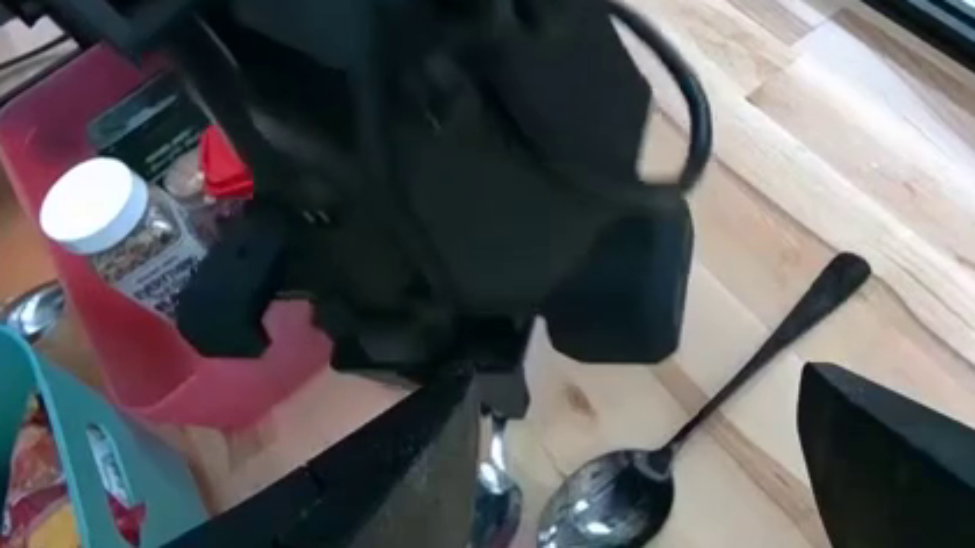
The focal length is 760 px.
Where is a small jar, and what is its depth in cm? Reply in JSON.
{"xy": [110, 226], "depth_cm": 33.6}
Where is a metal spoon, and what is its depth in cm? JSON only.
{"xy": [644, 481], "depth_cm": 33.5}
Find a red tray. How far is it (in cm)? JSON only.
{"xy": [66, 131], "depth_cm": 47.1}
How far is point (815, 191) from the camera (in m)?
0.40
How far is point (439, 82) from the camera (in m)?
0.13
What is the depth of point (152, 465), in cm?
33.8
